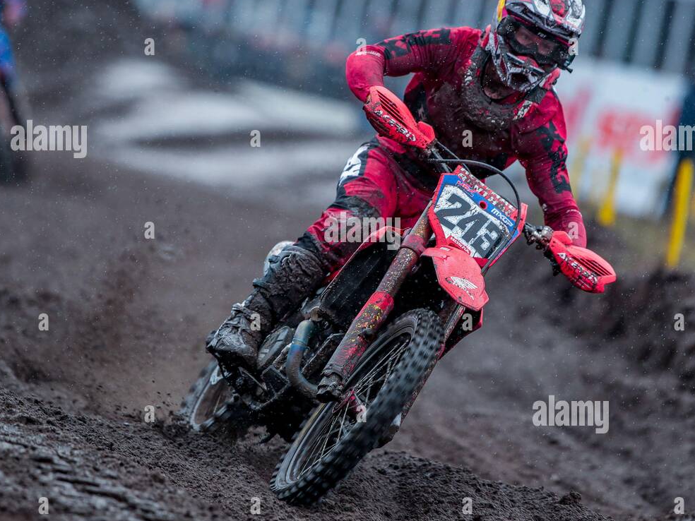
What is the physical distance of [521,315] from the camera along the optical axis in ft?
34.9

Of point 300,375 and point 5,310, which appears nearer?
point 300,375

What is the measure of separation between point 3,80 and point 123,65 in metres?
8.93

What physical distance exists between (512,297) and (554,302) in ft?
1.88

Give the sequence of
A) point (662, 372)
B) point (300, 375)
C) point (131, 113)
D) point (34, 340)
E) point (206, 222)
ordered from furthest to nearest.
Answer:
point (131, 113) > point (206, 222) > point (662, 372) > point (34, 340) > point (300, 375)

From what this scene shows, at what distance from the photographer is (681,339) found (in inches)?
342

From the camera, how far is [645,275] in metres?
9.85

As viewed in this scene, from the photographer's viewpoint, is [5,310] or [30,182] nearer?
[5,310]

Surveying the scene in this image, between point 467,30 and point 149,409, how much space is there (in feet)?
9.30

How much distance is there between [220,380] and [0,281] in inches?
129

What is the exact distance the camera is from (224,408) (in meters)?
5.52

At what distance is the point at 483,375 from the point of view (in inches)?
356

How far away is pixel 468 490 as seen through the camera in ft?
17.9

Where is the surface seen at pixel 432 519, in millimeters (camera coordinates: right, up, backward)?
(421, -1285, -5002)

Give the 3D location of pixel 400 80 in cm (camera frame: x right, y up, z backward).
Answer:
(86, 288, -1623)

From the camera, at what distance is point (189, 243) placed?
378 inches

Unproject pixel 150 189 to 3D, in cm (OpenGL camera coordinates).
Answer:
(-243, 87, -1252)

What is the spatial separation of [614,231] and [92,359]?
22.1ft

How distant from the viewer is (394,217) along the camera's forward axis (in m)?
5.47

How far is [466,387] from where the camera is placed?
872cm

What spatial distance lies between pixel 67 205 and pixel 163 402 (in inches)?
209

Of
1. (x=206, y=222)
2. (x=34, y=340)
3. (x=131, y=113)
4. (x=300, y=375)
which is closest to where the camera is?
(x=300, y=375)

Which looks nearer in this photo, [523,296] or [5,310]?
[5,310]
